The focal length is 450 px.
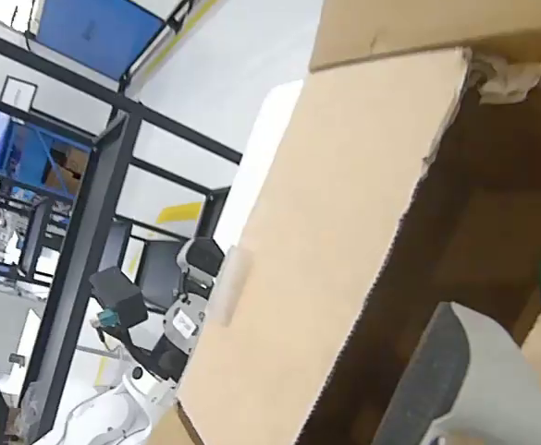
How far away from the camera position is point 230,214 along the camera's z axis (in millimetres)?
695

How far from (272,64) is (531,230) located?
2.018 metres

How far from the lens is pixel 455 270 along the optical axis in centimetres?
35.4

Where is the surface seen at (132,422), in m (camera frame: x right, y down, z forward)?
(-0.146, 0.211, 0.428)

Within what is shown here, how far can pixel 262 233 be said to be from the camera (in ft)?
0.902

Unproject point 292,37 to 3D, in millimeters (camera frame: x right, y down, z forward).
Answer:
(77, -804, 2126)

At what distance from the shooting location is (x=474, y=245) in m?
0.350

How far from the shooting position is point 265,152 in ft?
2.189

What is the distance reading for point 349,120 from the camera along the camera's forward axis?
0.819 ft

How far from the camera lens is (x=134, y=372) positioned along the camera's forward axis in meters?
0.449

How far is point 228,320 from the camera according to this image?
0.898 ft

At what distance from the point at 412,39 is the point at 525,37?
0.188 ft

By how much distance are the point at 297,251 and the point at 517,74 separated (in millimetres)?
126

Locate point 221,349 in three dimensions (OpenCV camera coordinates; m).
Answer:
(-0.033, 0.082, 0.271)

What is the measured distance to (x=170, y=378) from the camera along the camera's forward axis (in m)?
0.446
